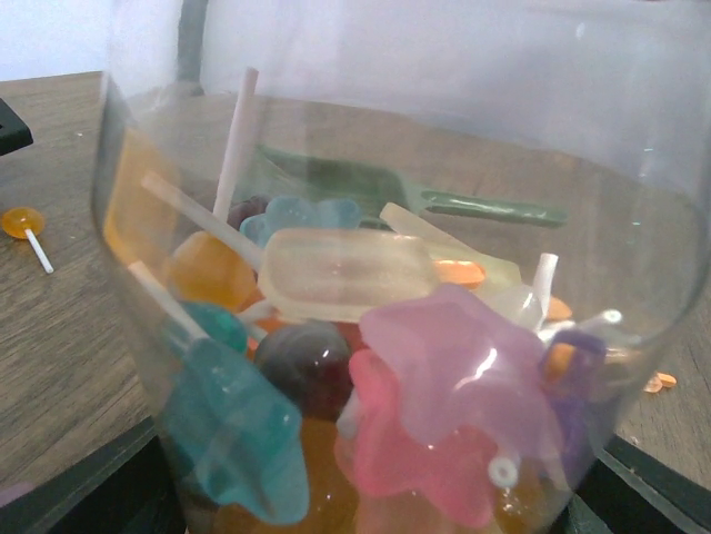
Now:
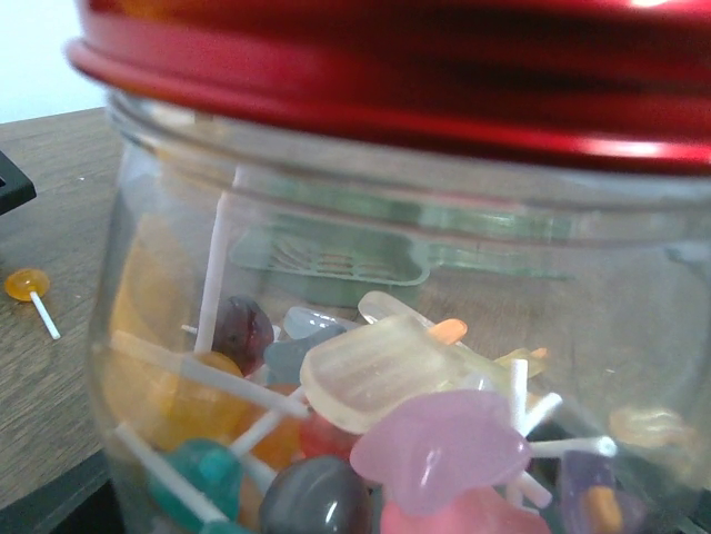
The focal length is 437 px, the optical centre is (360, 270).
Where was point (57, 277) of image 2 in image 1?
[52, 220]
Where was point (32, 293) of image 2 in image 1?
[27, 230]
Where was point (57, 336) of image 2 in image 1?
[50, 270]
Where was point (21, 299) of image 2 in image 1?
[17, 237]
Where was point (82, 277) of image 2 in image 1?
[77, 221]
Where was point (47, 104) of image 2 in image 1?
[47, 65]
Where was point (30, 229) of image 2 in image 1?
[27, 177]
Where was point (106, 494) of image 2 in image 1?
on the gripper
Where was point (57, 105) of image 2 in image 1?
[57, 67]
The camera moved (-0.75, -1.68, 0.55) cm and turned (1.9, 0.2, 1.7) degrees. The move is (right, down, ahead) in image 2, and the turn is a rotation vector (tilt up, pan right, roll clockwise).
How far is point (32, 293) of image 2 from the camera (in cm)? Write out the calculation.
Match in image 1: (27, 230)
Lens distortion: small
With the camera's turn undone = (27, 230) rotated by (-1.9, -0.2, -1.7) degrees = (24, 254)
Shift in y = 254 - 293 = -39 px
Pixels from centre = 254 - 270 = -16 px
Depth = (focal length * move down - pixels from centre * move ahead) / shift = (437 * (-1.68) - (-16) * 0.55) / (-39) = (-734.16 - (-8.8)) / (-39) = -725.36 / (-39) = 18.6 cm
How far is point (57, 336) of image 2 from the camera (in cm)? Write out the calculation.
Match in image 1: (50, 270)
Lens distortion: small
With the camera's turn undone = (50, 270) rotated by (-1.9, -0.2, -1.7) degrees = (48, 294)
Shift in y = 294 - 336 = -42 px
Pixels from centre = 294 - 270 = 24 px
Depth = (focal length * move down - pixels from centre * move ahead) / shift = (437 * (-1.68) - 24 * 0.55) / (-42) = (-734.16 - 13.2) / (-42) = -747.36 / (-42) = 17.8 cm
